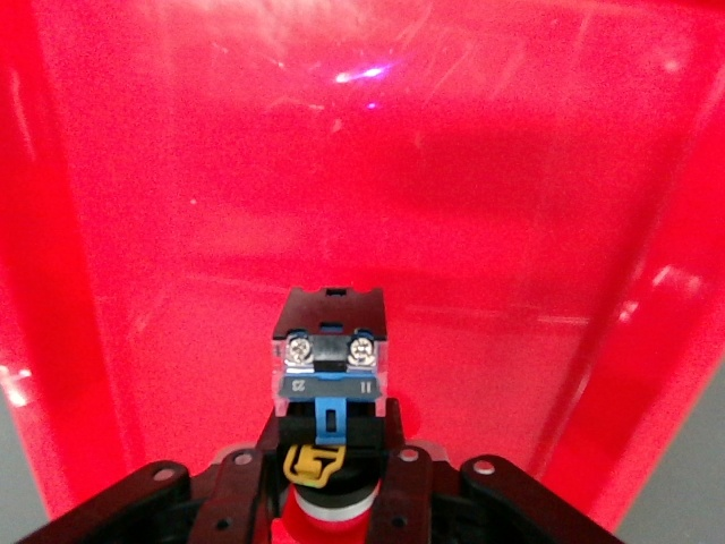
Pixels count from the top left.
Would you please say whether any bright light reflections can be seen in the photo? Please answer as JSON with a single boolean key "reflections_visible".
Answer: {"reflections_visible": true}
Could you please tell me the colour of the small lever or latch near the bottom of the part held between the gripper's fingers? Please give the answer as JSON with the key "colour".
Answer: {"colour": "yellow"}
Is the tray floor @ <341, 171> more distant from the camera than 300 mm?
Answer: No
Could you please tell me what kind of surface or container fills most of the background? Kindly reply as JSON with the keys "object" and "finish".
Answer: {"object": "bin or tray", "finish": "shiny"}
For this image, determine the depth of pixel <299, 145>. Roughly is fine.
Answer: 155 mm
